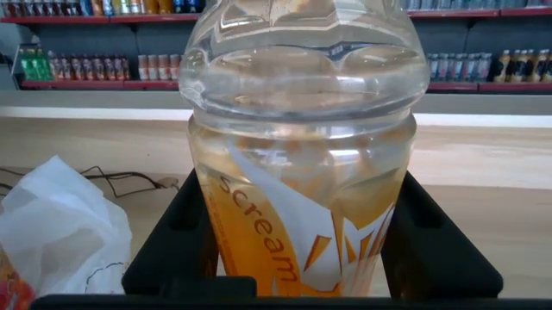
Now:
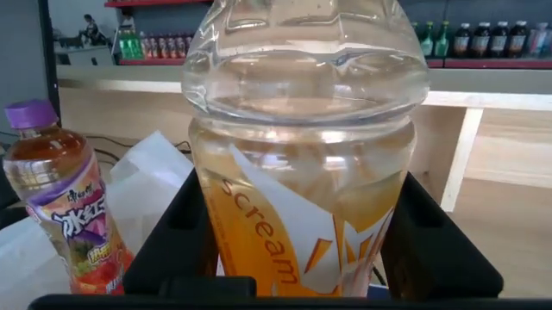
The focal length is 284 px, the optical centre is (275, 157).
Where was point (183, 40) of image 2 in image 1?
[101, 61]
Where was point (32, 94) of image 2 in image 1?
out of view
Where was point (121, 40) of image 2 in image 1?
[23, 60]
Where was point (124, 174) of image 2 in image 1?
[19, 203]
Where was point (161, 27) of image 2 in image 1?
[74, 48]
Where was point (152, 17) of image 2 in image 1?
[63, 36]
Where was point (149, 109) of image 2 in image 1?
[56, 135]
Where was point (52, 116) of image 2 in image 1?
out of view
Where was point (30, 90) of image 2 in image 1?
out of view
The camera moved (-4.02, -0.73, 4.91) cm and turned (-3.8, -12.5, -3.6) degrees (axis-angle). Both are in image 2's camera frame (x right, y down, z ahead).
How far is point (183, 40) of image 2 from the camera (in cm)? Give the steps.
Same point in image 1: (101, 61)
Lens distortion: small
Without the rotation = (101, 61) rotated by (3.8, 12.5, 3.6) degrees = (180, 42)
Disparity in x = 180 - 183 = -3 px, too small to triangulate
Depth: about 173.1 cm
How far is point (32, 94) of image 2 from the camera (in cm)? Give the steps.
Same point in image 1: out of view, so can't triangulate
Depth: about 37.4 cm
